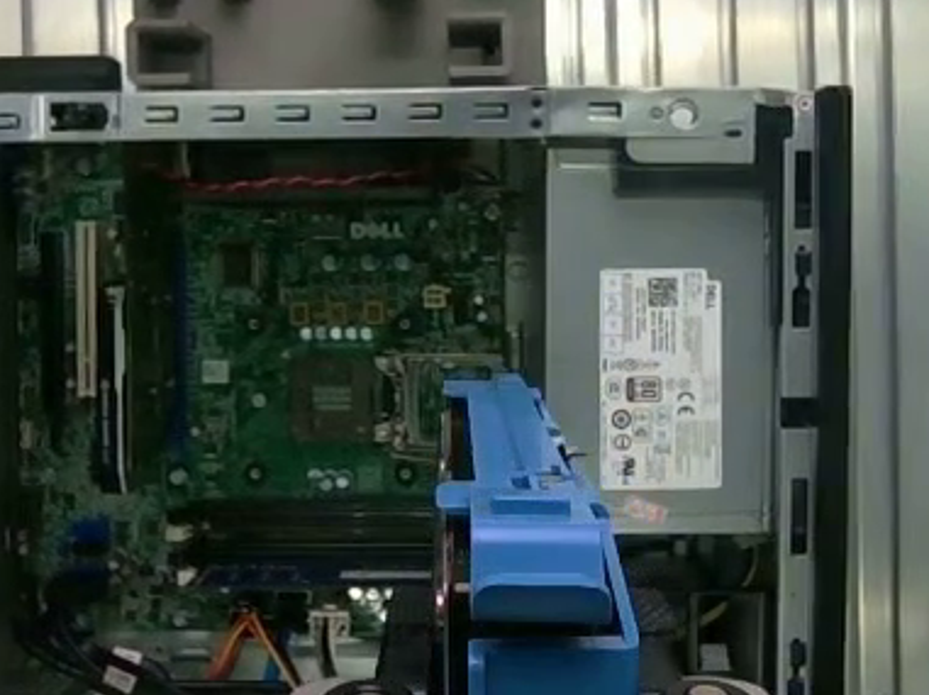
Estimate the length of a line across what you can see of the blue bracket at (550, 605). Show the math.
Physical size ≈ 2.1 cm
Edges: (472, 614), (628, 598)
Size in pixels = √((628 − 472)² + (614 − 598)²) = 157 px
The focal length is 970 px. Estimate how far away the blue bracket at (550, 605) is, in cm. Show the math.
Distance from the camera = focal length × physical size / size in pixels = 970 × 2.1 / 157 = 13.0 cm
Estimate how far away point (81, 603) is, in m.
0.473
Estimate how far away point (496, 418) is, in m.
0.214
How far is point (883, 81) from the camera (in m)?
0.497
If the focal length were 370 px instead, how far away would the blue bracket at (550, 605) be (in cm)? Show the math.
Distance from the camera = focal length × physical size / size in pixels = 370 × 2.1 / 157 = 4.9 cm
